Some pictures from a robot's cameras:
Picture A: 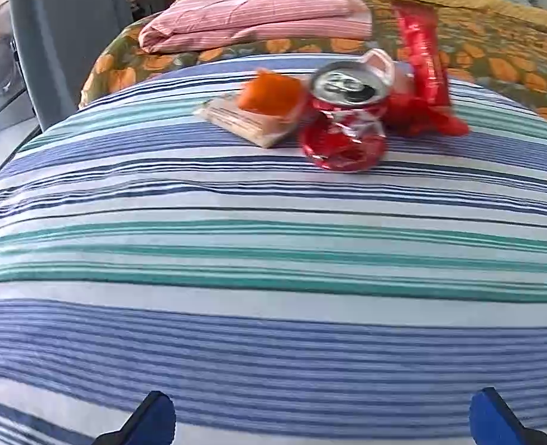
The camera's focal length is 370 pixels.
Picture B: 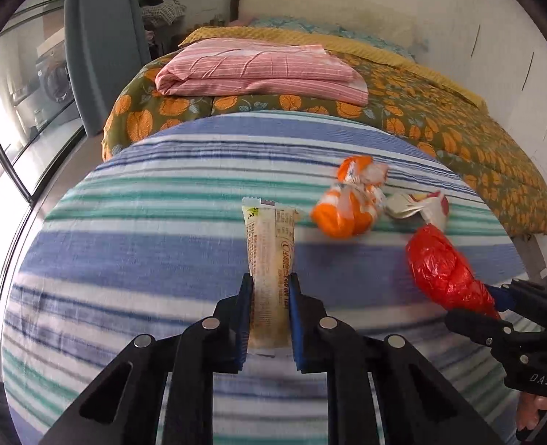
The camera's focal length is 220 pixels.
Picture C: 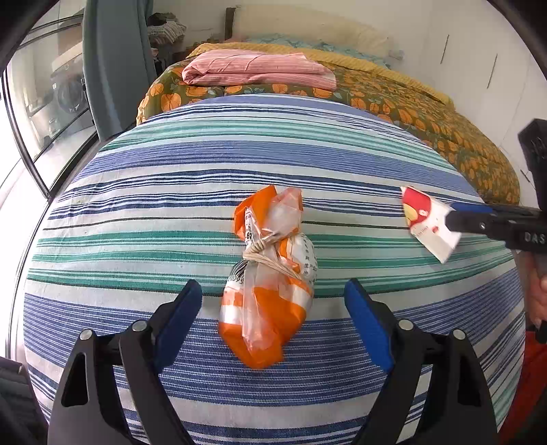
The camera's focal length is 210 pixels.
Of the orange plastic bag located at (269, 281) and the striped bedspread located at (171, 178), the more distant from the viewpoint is the striped bedspread.
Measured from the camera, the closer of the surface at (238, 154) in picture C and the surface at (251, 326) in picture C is the surface at (251, 326) in picture C.
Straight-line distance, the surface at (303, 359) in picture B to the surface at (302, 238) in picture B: 4.3 in.
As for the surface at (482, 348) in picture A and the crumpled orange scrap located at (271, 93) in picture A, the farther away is the crumpled orange scrap located at (271, 93) in picture A.
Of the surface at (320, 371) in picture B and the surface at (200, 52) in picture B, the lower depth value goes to the surface at (320, 371) in picture B.
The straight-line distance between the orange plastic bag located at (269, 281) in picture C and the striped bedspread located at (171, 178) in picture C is 5.8 in.
